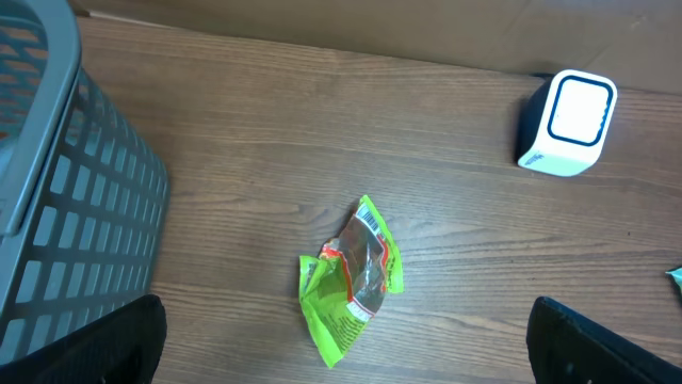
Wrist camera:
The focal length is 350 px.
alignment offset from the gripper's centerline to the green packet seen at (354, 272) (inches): right: 0.5 / down: 7.5
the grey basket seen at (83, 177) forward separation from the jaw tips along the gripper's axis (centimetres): 18.0
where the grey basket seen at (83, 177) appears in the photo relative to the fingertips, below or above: above
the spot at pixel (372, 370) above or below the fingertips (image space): below
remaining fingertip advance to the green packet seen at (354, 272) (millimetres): 253
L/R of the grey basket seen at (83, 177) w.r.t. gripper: left
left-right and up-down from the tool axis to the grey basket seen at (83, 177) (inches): left: 8.2 / down: 1.5
